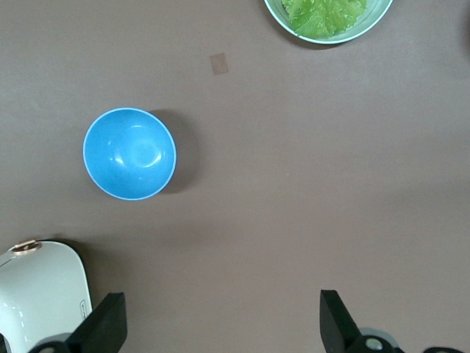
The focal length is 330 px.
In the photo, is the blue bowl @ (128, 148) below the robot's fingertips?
no
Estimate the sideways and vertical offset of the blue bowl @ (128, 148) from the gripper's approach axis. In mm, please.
left: 173 / up: 71
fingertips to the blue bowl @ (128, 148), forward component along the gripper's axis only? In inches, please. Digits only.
14.1
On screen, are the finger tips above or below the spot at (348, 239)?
below
